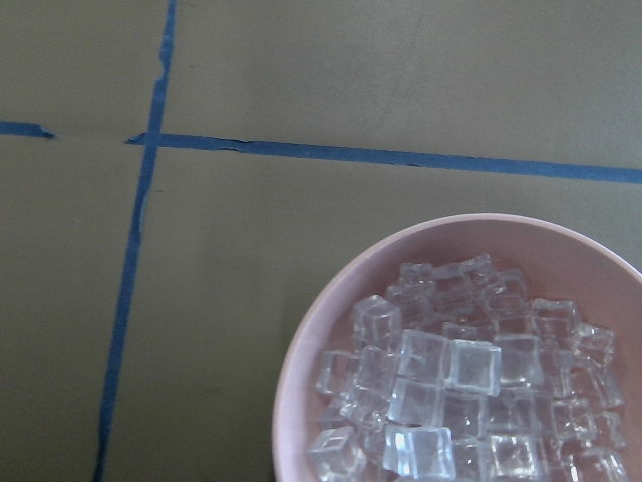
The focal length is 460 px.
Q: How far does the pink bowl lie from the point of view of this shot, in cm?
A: The z-distance from the camera to the pink bowl is 24.6 cm.
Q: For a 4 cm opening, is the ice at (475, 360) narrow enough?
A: Yes
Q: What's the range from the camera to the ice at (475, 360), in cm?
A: The ice at (475, 360) lies at roughly 24.7 cm from the camera.
